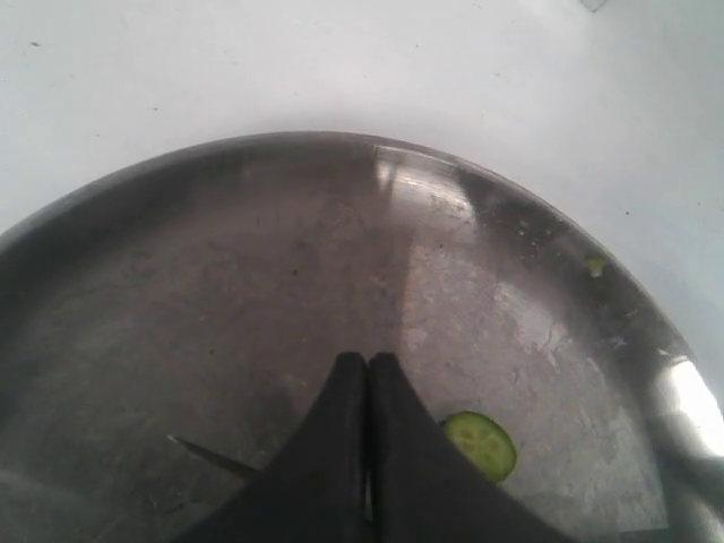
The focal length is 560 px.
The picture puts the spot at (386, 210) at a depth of nineteen centimetres.
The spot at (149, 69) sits eighteen centimetres from the camera.
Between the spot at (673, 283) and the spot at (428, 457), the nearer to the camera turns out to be the spot at (428, 457).
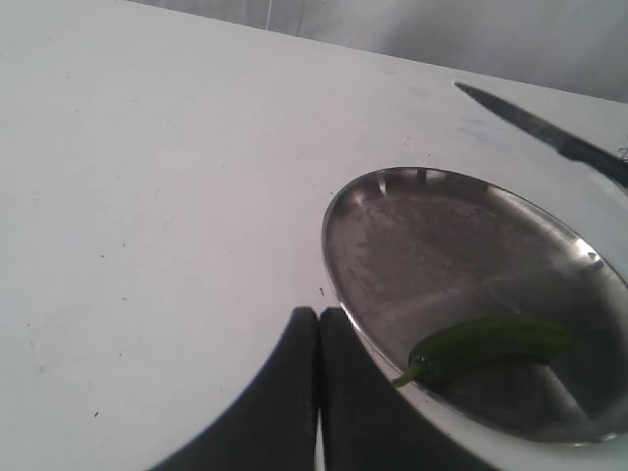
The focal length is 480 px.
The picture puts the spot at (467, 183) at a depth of forty-six centimetres.
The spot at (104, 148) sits thirty-seven centimetres from the camera.
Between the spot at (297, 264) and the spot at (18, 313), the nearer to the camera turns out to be the spot at (18, 313).
